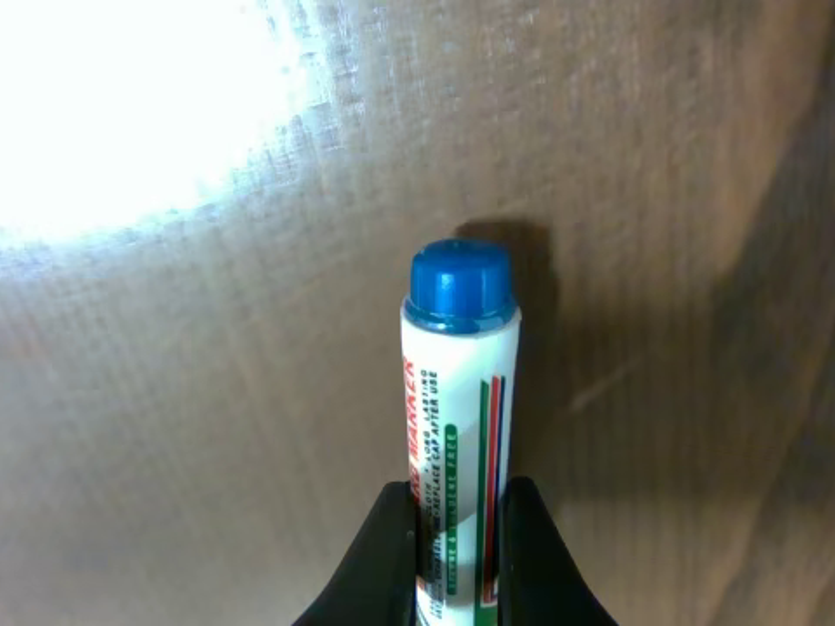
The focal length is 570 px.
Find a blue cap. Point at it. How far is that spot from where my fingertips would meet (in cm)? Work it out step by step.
Where the fingertips would meet: pixel (440, 513), depth: about 9.5 cm
Blue cap: pixel (460, 298), depth: about 6.9 cm
Ahead = object depth - fingertip depth = 6.9 - 9.5 = -2.6 cm
Right of the fingertips: about 0.3 cm
Down from the fingertips: about -3.6 cm
Straight-line distance = sqrt(ahead^2 + right^2 + down^2) = sqrt((-2.6)^2 + 0.3^2 + (-3.6)^2) = 4.5 cm
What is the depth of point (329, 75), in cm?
7.6
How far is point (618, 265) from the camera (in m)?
0.085
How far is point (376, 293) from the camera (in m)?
0.090
